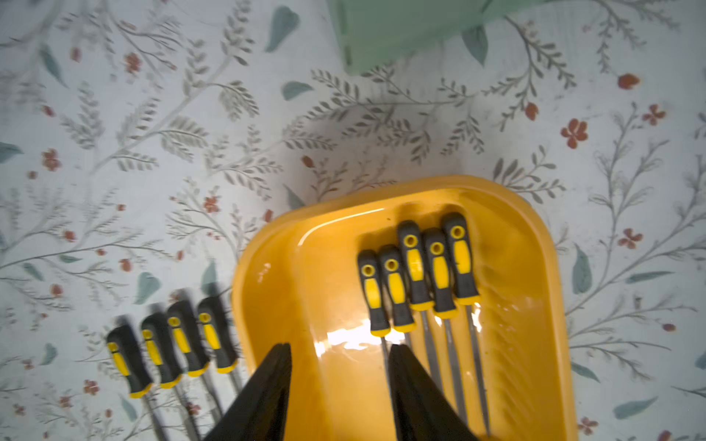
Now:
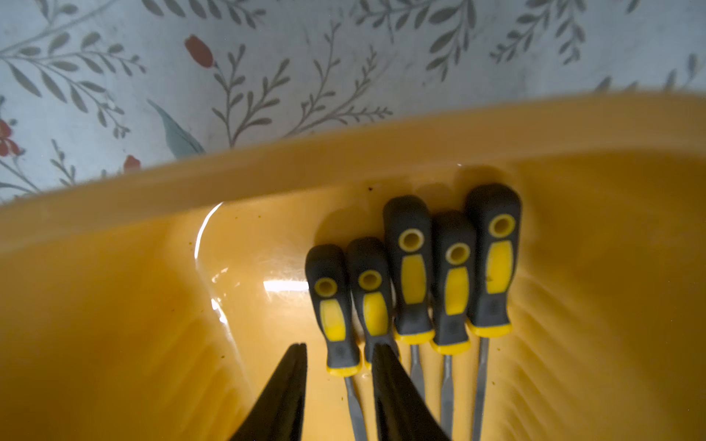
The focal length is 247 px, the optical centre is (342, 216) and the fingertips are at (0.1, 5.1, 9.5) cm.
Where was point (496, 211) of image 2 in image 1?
[453, 224]
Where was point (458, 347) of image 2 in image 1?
[451, 313]
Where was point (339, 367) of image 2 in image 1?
[377, 329]
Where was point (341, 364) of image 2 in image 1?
[378, 326]
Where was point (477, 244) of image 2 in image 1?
[446, 243]
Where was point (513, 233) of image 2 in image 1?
[465, 236]
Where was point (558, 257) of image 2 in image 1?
[494, 248]
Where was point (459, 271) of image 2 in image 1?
[439, 258]
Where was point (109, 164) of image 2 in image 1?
[257, 214]
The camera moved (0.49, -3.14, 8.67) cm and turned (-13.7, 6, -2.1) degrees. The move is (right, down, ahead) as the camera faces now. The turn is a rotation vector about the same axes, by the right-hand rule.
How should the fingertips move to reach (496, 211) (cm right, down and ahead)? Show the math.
Same point in image 1: (453, 224)
Lens distortion: small
Without the rotation = (453, 224) rotated by (13.7, -6, 2.1) degrees = (426, 169)
Disparity in x = 426 - 496 = -70 px
Pixels from centre = 426 - 342 = 84 px
Depth = (focal length · move right - pixels from centre · move ahead) / disparity = (247 · 0.49 - 84 · 8.67) / (-70) = (121.03 - 728.28) / (-70) = -607.25 / (-70) = 8.7 cm
Right of the camera = (x - centre x) · depth / focal length = (496 - 342) · 8.7 / 247 = 5.4 cm
Down from the camera = (y - centre y) · depth / focal length = (211 - 216) · 8.7 / 247 = -0.2 cm
Offset = (right, down, depth) - fingertips = (5.4, -0.2, 8.7) - (0.1, 5.1, 9.5) = (5.3, -5.3, -0.8) cm
If I closed now, would that point be between the fingertips? no
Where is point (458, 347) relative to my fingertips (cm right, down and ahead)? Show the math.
Same point in image 1: (451, 313)
Lens distortion: small
Without the rotation = (451, 313) rotated by (13.7, -6, 2.1) degrees = (414, 250)
Disparity in y = 250 - 347 = -97 px
Pixels from centre = 250 - 216 = 34 px
Depth = (focal length · move down - pixels from centre · move ahead) / disparity = (247 · (-3.14) - 34 · 8.67) / (-97) = (-775.58 - 294.78) / (-97) = -1070.36 / (-97) = 11.0 cm
Right of the camera ≈ 5.2 cm
Down from the camera ≈ 5.5 cm
Offset = (right, down, depth) - fingertips = (5.2, 5.5, 11.0) - (0.1, 5.1, 9.5) = (5.1, 0.4, 1.5) cm
If I closed now, would that point be between the fingertips? no
